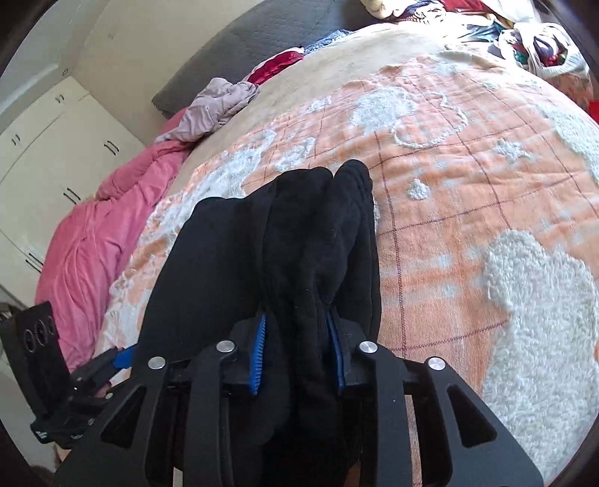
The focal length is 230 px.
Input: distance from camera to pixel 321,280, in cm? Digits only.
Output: 10.1
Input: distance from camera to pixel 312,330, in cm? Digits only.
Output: 8.8
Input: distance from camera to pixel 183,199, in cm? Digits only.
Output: 51.1
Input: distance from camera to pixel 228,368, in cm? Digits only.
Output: 7.0
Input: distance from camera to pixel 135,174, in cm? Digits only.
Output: 87.1
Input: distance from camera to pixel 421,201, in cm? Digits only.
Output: 14.3
